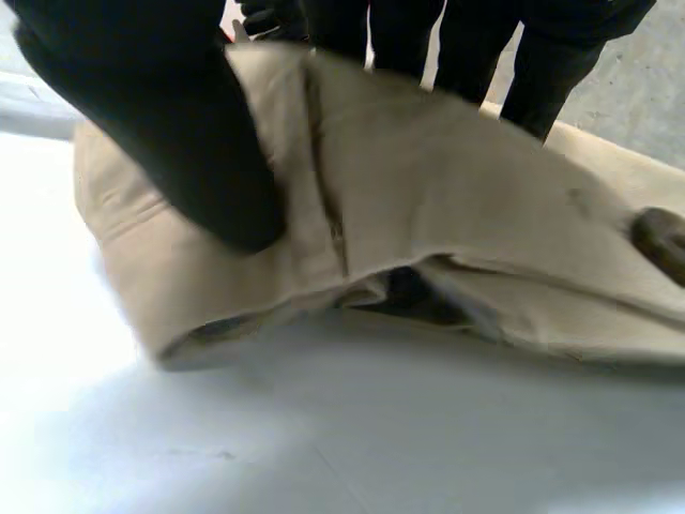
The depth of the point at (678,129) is 18.6 in.
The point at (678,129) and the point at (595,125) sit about 3.4 in from each other.
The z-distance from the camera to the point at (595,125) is 21.0 in.
